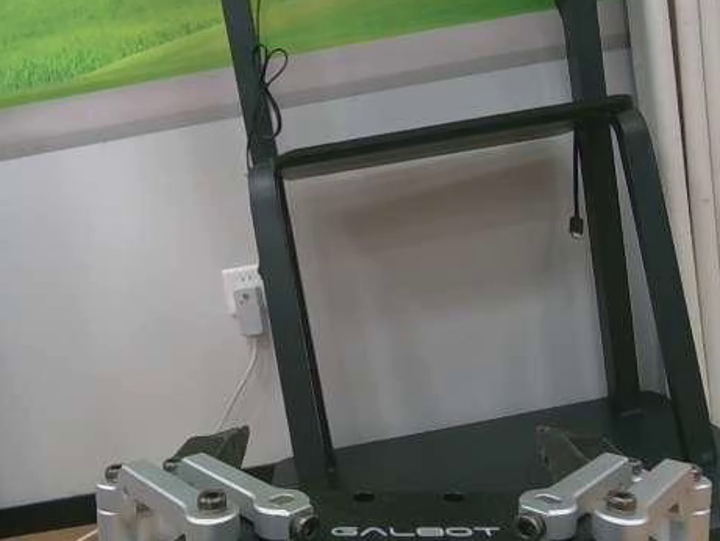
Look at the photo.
How far does the camera sit from the black metal TV stand at column 466, row 310? Answer in millimetres. Use a full sentence. -> In this image, the depth of the black metal TV stand at column 466, row 310 is roughly 1122 millimetres.
Camera-to-point at column 230, row 358 range? Answer in millimetres. Use a full sentence. -> In this image, the depth of the point at column 230, row 358 is roughly 1125 millimetres.
Please report the distance between the lens and the point at column 469, row 390. Answer in millimetres. Use a full sentence. -> The photo places the point at column 469, row 390 at a depth of 1136 millimetres.
camera to the point at column 192, row 290 distance pls
Answer in millimetres. Use a full sentence. -> The range from the camera to the point at column 192, row 290 is 1111 millimetres.
How far would I have to move to get from the point at column 230, row 358 to the black metal TV stand at column 466, row 310 in a straight line? Answer in millimetres. Use a full sentence. -> The Euclidean distance from the point at column 230, row 358 to the black metal TV stand at column 466, row 310 measures 443 millimetres.
